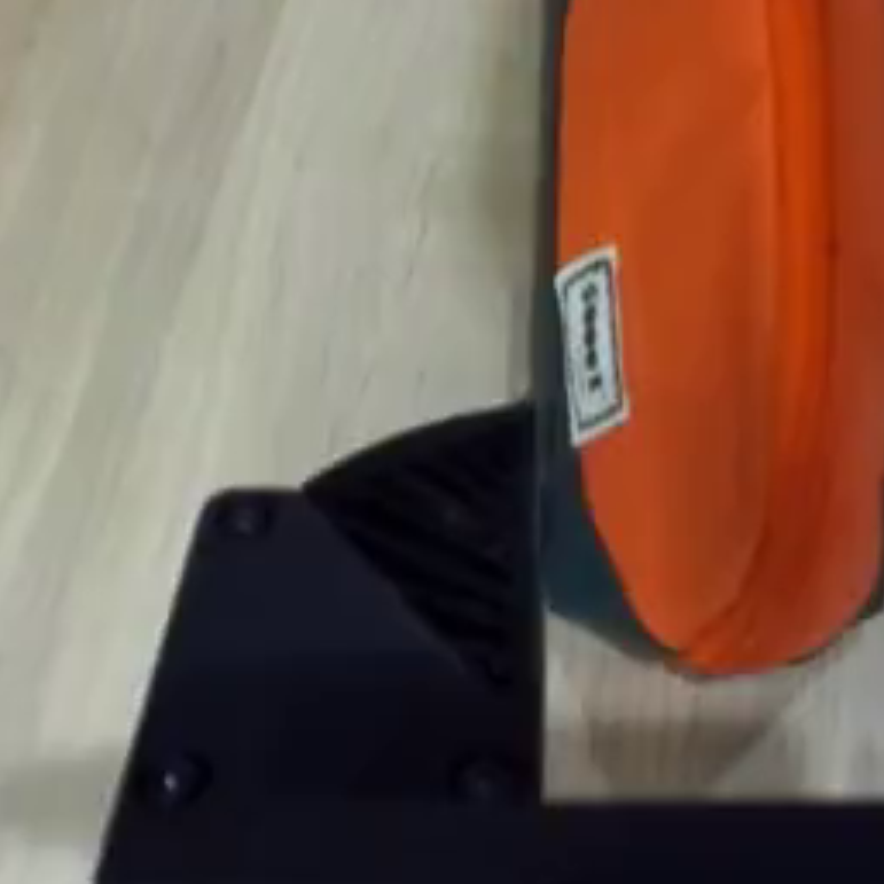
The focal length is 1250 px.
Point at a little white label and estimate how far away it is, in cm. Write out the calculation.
Location: (586, 283)
Edge pixels: (585, 257), (598, 435)
Apparent span = √((598 - 585)² + (435 - 257)²) = 178 px
Physical span ≈ 3.5 cm
Distance = focal length · physical span / apparent span = 1250 · 3.5 / 178 = 24.6 cm
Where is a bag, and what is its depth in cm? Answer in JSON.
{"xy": [679, 404], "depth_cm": 22.3}
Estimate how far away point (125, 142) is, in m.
0.31
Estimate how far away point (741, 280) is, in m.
0.21
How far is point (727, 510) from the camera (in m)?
0.21
